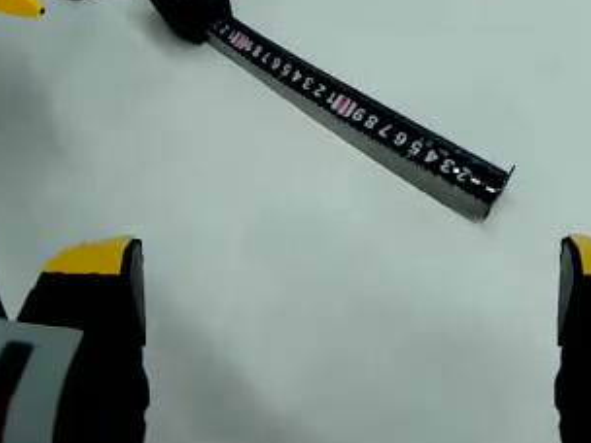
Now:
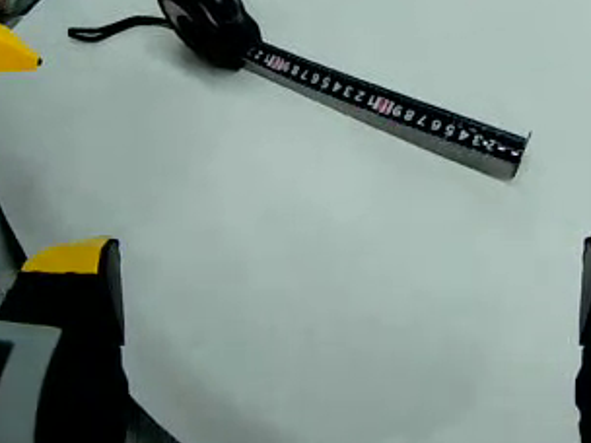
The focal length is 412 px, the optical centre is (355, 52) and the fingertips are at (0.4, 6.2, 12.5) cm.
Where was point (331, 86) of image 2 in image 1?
[291, 75]
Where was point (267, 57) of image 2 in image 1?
[232, 33]
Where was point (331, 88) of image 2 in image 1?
[291, 77]
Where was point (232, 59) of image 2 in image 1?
[196, 31]
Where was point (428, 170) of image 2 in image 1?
[388, 189]
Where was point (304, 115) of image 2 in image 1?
[257, 104]
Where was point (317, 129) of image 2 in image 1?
[268, 121]
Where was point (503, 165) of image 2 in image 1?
[474, 203]
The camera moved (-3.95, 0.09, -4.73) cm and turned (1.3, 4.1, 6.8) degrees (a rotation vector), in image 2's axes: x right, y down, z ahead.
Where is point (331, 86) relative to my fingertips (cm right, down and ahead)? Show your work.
In image 1: (291, 75)
Lens distortion: small
Corrected for the turn = (291, 75) rotated by (-1.3, -4.1, -6.8) degrees = (264, 94)
Parallax in x = 264 − 331 = -67 px
Pixels from centre = 264 − 355 = -91 px
Depth = (focal length × move right − pixels from centre × move ahead) / parallax = (412 × (-3.95) − (-91) × (-4.73)) / (-67) = (-1627.4 − 430.43) / (-67) = -2057.83 / (-67) = 30.7 cm
Right of the camera = (x − centre x) × depth / focal length = (331 − 355) × 30.7 / 412 = -1.8 cm
Down from the camera = (y − centre y) × depth / focal length = (86 − 52) × 30.7 / 412 = 2.5 cm
From the fingertips = (right, down, depth) − fingertips = (-1.8, 2.5, 30.7) − (0.4, 6.2, 12.5) = (-2.2, -3.7, 18.2) cm
Between the fingers? no
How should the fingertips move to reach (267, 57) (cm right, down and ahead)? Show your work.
In image 1: (232, 33)
Lens distortion: small
Corrected for the turn = (232, 33) rotated by (-1.3, -4.1, -6.8) degrees = (198, 59)
Parallax in x = 198 − 267 = -69 px
Pixels from centre = 198 − 355 = -157 px
Depth = (focal length × move right − pixels from centre × move ahead) / parallax = (412 × (-3.95) − (-157) × (-4.73)) / (-69) = (-1627.4 − 742.61) / (-69) = -2370.01 / (-69) = 34.3 cm
Right of the camera = (x − centre x) × depth / focal length = (267 − 355) × 34.3 / 412 = -7.3 cm
Down from the camera = (y − centre y) × depth / focal length = (57 − 52) × 34.3 / 412 = 0.4 cm
From the fingertips = (right, down, depth) − fingertips = (-7.3, 0.4, 34.3) − (0.4, 6.2, 12.5) = (-7.7, -5.8, 21.8) cm
Between the fingers? no
